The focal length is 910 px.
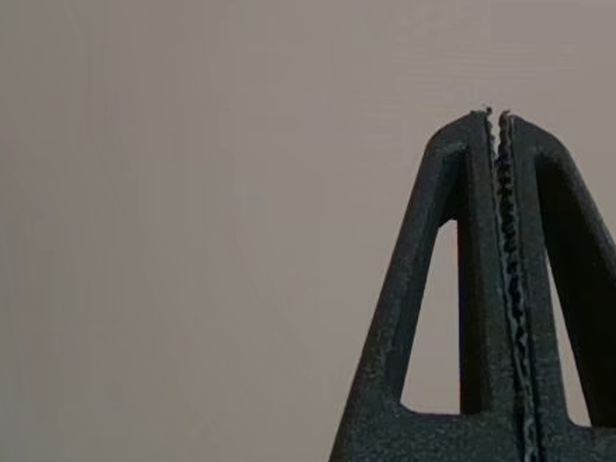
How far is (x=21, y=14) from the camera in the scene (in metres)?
0.49

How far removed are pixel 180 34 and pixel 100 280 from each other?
208mm

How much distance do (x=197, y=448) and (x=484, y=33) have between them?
0.44m

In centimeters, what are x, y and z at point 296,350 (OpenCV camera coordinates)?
(-0.8, 9.2, 70.7)

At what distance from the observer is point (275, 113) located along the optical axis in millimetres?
548

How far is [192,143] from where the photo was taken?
1.840 ft

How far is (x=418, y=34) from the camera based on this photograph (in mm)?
512

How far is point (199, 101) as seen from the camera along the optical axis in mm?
539

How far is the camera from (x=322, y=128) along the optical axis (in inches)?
21.98

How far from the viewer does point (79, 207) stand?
1.937 ft

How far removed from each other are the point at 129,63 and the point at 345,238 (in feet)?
0.64

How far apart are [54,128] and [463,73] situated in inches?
9.66

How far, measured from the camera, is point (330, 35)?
1.683ft

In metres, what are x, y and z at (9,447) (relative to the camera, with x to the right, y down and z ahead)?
(-0.238, 0.173, 0.757)

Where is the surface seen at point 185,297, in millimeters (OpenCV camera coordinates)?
(-86, 46, 656)

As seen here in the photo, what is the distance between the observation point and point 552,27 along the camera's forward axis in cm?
50.9
